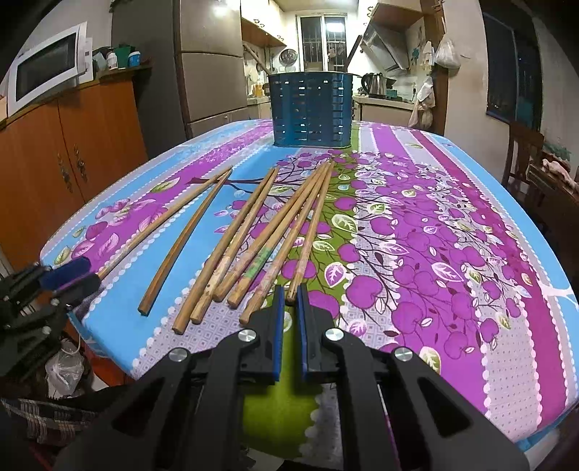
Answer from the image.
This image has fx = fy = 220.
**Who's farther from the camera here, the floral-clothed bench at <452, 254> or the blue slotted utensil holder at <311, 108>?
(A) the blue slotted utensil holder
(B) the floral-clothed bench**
A

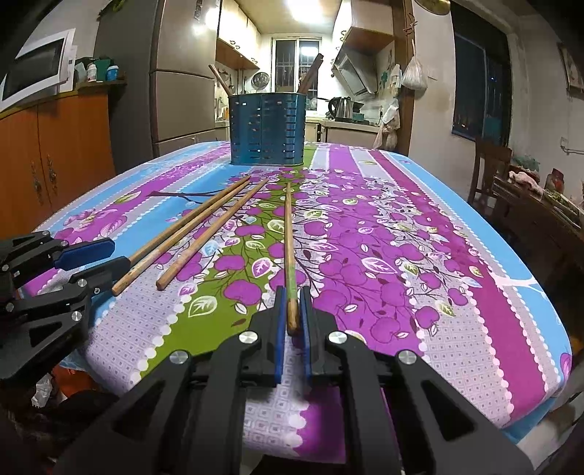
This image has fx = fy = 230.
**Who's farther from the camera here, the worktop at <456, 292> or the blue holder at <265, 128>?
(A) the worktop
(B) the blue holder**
B

